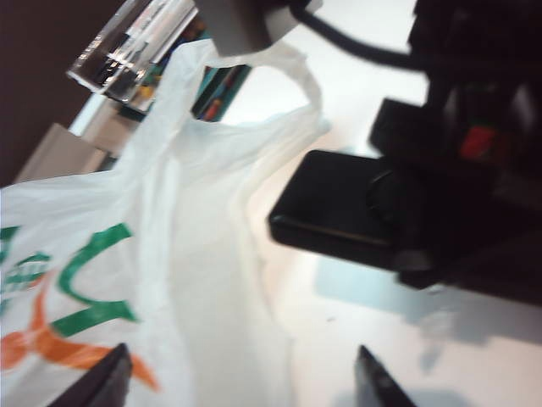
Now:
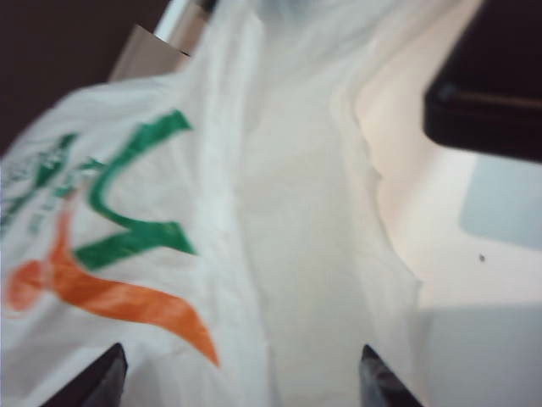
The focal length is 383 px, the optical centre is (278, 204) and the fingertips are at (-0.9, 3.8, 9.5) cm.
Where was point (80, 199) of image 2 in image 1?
[49, 286]
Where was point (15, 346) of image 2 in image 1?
[10, 393]
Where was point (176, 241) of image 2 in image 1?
[125, 314]
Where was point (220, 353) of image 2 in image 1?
[160, 386]
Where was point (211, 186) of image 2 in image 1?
[148, 276]
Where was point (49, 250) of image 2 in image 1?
[29, 323]
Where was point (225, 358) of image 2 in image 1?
[163, 388]
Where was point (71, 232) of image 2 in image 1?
[46, 310]
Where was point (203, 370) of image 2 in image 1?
[148, 398]
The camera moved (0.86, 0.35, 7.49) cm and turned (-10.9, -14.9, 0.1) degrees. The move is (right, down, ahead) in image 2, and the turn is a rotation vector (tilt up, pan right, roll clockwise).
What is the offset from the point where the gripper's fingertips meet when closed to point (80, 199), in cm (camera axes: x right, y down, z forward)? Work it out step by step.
In image 1: (49, 286)
Lens distortion: small
Without the rotation = (49, 286) rotated by (10.9, 14.9, -0.1) degrees = (172, 207)
Disparity in x = 172 - 80 = 92 px
Pixels from centre = 172 - 278 = -106 px
Depth = (focal length * move right - pixels from centre * move ahead) / disparity = (383 * 0.86 - (-106) * 7.49) / 92 = (329.38 - (-793.94)) / 92 = 1123.32 / 92 = 12.2 cm
Right of the camera = (x - centre x) * depth / focal length = (80 - 278) * 12.2 / 383 = -6.3 cm
Down from the camera = (y - centre y) * depth / focal length = (199 - 204) * 12.2 / 383 = -0.2 cm
From the fingertips = (right, down, depth) - fingertips = (-6.3, -0.2, 12.2) - (-0.9, 3.8, 9.5) = (-5.4, -4.0, 2.7) cm
Between the fingers? no
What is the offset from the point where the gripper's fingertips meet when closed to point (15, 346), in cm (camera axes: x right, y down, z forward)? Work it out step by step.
In image 1: (10, 393)
Lens distortion: small
Without the rotation = (10, 393) rotated by (10.9, 14.9, -0.1) degrees = (150, 292)
Disparity in x = 150 - 15 = 135 px
Pixels from centre = 150 - 278 = -128 px
Depth = (focal length * move right - pixels from centre * move ahead) / disparity = (383 * 0.86 - (-128) * 7.49) / 135 = (329.38 - (-958.72)) / 135 = 1288.1 / 135 = 9.5 cm
Right of the camera = (x - centre x) * depth / focal length = (15 - 278) * 9.5 / 383 = -6.5 cm
Down from the camera = (y - centre y) * depth / focal length = (346 - 204) * 9.5 / 383 = 3.5 cm
From the fingertips = (right, down, depth) - fingertips = (-6.5, 3.5, 9.5) - (-0.9, 3.8, 9.5) = (-5.6, -0.3, 0.0) cm
Between the fingers? no
